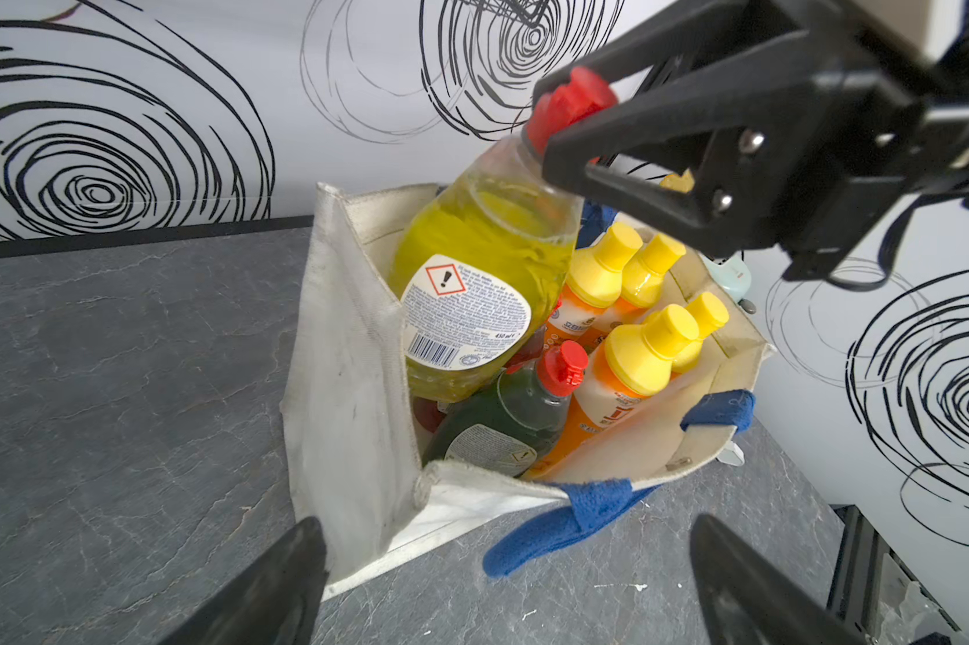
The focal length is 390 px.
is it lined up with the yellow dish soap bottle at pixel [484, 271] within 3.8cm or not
Yep.
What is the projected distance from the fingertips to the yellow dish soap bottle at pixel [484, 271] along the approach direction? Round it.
Around 10cm.
